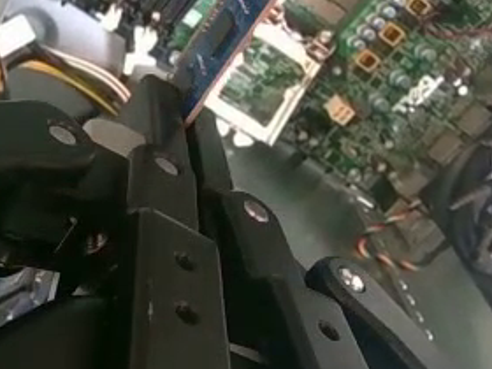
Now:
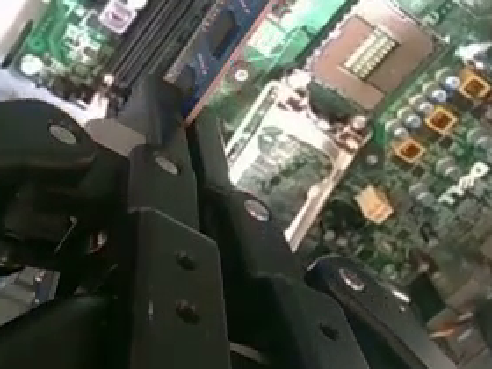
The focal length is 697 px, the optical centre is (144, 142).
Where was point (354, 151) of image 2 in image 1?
[321, 61]
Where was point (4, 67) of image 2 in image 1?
out of view
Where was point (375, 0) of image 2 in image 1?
out of view
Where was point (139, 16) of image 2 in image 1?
out of view
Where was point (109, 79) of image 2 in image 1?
out of view
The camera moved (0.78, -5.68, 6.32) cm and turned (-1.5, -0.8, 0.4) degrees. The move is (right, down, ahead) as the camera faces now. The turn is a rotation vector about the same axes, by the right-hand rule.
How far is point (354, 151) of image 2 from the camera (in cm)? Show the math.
Same point in image 1: (321, 61)
Lens distortion: small
With the camera's turn undone = (321, 61) rotated by (1.5, 0.8, -0.4) degrees = (331, 41)
Parallax in y = 41 - 151 = -110 px
Pixels from centre = 41 - 142 = -101 px
Depth = (focal length · move down - pixels from centre · move ahead) / parallax = (697 · (-5.68) - (-101) · 6.32) / (-110) = (-3958.96 - (-638.32)) / (-110) = -3320.64 / (-110) = 30.2 cm
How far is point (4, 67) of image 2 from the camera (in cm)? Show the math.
Same point in image 1: out of view, so can't triangulate
Depth ≈ 28.6 cm
